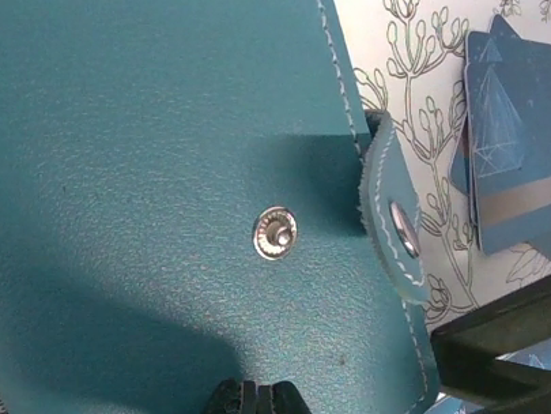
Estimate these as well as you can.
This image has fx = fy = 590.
How far away does pixel column 25, row 316 sit from the point where this was shot in centimeters? Answer: 7.7 cm
Along the viewing direction, how far away is pixel column 378, row 252 in centimeters? Answer: 10.6 cm
From the camera, how far is pixel column 271, row 115 in centimeters? Answer: 9.5 cm
What's the distance to pixel column 402, row 120 from the camera position in centimeters? Answer: 14.9 cm
How far is pixel column 110, row 102 from me, looking through this camera in centimeters? Answer: 7.9 cm
For the log: distance between pixel column 110, row 102 and pixel column 444, row 135 in centimeters? Answer: 10.5 cm
